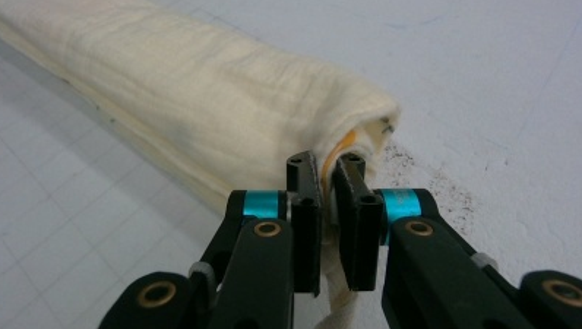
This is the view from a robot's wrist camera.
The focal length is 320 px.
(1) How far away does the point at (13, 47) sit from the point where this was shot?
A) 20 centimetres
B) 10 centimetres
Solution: A
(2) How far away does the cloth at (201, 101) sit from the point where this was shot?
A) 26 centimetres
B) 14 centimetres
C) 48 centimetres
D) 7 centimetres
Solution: B
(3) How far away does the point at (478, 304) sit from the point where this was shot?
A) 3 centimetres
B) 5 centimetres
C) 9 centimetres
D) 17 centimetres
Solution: B
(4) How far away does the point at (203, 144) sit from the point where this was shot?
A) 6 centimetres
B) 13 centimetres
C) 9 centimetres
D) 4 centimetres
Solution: B
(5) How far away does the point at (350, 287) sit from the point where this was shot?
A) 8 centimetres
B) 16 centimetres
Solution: A
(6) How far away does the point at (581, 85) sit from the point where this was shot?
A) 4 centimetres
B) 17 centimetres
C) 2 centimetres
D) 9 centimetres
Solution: B
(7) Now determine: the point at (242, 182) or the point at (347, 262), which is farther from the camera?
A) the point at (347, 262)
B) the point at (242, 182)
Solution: B
